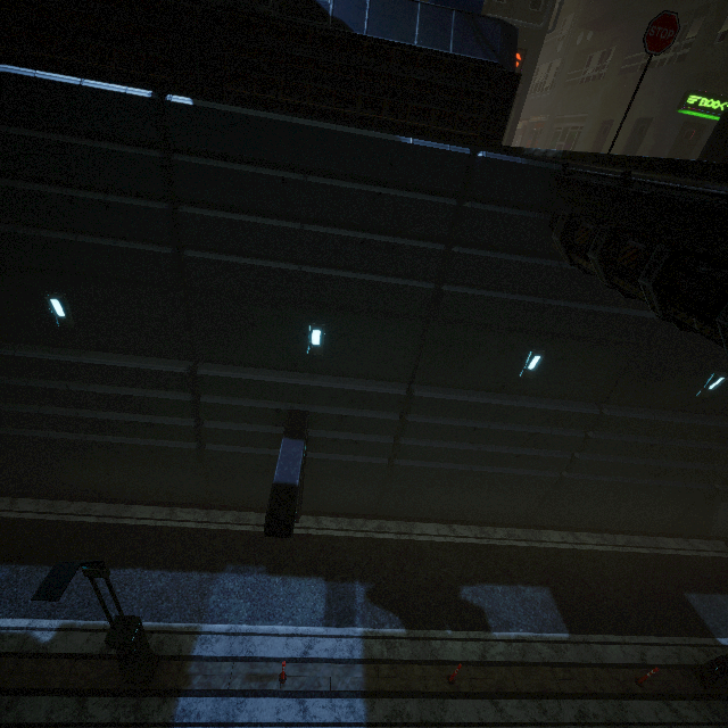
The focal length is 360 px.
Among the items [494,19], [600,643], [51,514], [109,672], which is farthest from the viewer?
[51,514]

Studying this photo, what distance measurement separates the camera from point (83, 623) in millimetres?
9555

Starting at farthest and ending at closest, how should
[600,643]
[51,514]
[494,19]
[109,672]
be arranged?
[51,514] > [600,643] > [109,672] > [494,19]

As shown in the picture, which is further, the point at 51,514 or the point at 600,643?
the point at 51,514

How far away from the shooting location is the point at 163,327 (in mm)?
9203

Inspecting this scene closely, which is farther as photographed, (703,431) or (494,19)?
(703,431)

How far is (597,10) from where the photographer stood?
1991 centimetres

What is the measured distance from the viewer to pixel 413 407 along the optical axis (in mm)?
10625

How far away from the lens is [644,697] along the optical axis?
10062mm

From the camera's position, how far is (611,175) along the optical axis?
599cm

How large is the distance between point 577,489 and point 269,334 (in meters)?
11.8

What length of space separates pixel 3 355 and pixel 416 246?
1064 cm

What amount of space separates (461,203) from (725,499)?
15.2m

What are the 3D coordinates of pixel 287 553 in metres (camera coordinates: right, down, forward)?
(-2.52, 6.21, 11.93)

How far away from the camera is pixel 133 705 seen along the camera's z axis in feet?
27.6

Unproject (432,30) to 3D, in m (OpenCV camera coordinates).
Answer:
(1.28, -6.22, 6.79)

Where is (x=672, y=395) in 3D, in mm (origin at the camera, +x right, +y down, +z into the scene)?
(9339, 946, 11008)

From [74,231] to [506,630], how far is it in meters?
15.4

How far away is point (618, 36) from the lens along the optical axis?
66.7ft

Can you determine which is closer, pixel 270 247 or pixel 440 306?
pixel 270 247

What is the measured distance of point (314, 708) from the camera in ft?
29.0

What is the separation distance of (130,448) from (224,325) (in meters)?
5.36

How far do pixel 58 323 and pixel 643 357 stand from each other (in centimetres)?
1550
